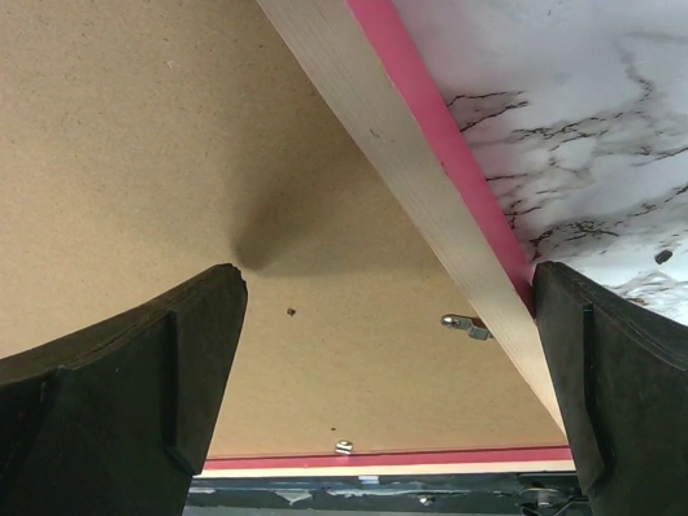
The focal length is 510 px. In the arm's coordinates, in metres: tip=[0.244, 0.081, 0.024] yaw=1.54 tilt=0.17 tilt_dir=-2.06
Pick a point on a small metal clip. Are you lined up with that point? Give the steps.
Small metal clip: pixel (461, 320)
Spot straight below the gripper: (390, 261)
Gap right in the image ≈ 0.023 m
Gap up in the image ≈ -0.027 m
Image right, in the arm's axes = (cos(yaw), sin(yaw)) = (cos(1.54), sin(1.54)) = (0.031, 1.000)
Image up, in the arm's axes = (-sin(yaw), cos(yaw)) = (-1.000, 0.031)
Move = gap right × image right + gap up × image up = 0.023 × (0.031, 1.000) + (-0.027) × (-1.000, 0.031) = (0.028, 0.022) m
New position = tip + move = (0.244, 0.081) + (0.028, 0.022) = (0.272, 0.103) m
Distance to move = √(0.028² + 0.022²) = 0.036 m
Lined up (within 0.02 m)? 0.036 ≥ 0.02, so no
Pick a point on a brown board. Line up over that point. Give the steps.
Brown board: pixel (166, 145)
Spot straight below the gripper: (390, 261)
Gap right in the image ≈ -0.057 m
Gap up in the image ≈ 0.038 m
Image right, in the arm's axes = (cos(yaw), sin(yaw)) = (cos(1.54), sin(1.54)) = (0.031, 1.000)
Image up, in the arm's axes = (-sin(yaw), cos(yaw)) = (-1.000, 0.031)
Move = gap right × image right + gap up × image up = -0.057 × (0.031, 1.000) + 0.038 × (-1.000, 0.031) = (-0.040, -0.056) m
New position = tip + move = (0.244, 0.081) + (-0.040, -0.056) = (0.204, 0.025) m
Distance to move = √((-0.040)² + (-0.056)²) = 0.069 m
Lined up before the move (within 0.02 m)? 0.069 ≥ 0.02, so no
